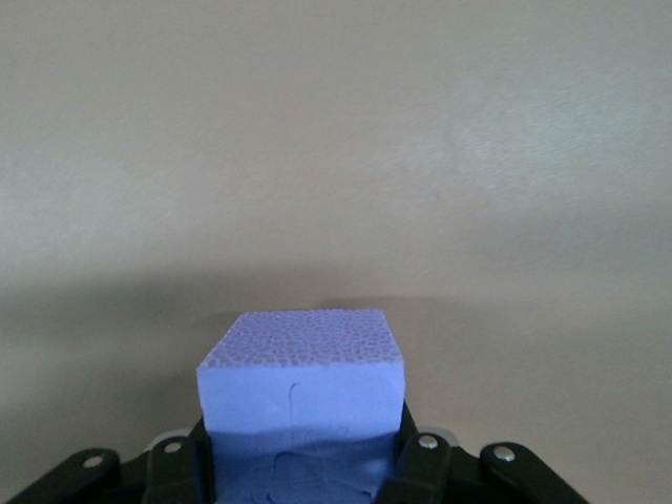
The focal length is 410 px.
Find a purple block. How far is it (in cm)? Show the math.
Location: (301, 387)
Edges: (202, 406), (401, 406)
Size in pixels = 401 - 202 = 199 px
Actual size ≈ 5.8 cm
Depth = focal length × actual size / size in pixels = 410 × 5.8 / 199 = 11.9 cm
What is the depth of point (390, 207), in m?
0.211
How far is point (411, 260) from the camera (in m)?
0.213
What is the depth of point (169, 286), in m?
0.218
